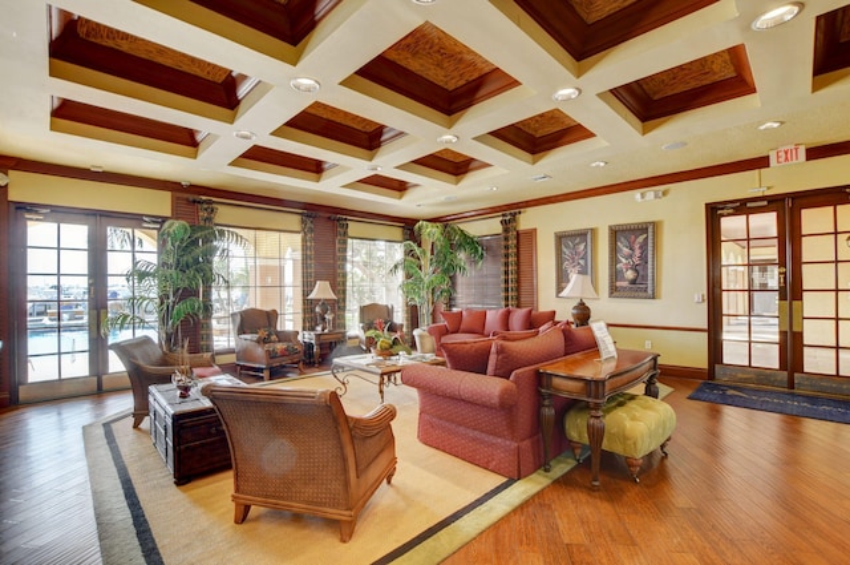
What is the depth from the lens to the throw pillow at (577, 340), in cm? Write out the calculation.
Opposite edges: (564, 340), (595, 340)
Physical span across the view ≈ 28.6 cm
Span in the image = 595 - 564 = 31 px
Focal length ≈ 400 px
Depth = focal length · physical span / span in the image = 400 · 28.6 / 31 = 369.0 cm
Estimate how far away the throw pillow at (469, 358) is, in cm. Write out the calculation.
Opposite edges: (440, 346), (492, 346)
Physical span across the view ≈ 39.1 cm
Span in the image = 492 - 440 = 52 px
Depth = focal length · physical span / span in the image = 400 · 39.1 / 52 = 300.8 cm
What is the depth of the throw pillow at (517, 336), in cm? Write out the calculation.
Opposite edges: (491, 337), (537, 334)
Physical span across the view ≈ 37.1 cm
Span in the image = √((537 - 491)² + (337 - 334)²) = 46 px
Depth = focal length · physical span / span in the image = 400 · 37.1 / 46 = 322.6 cm
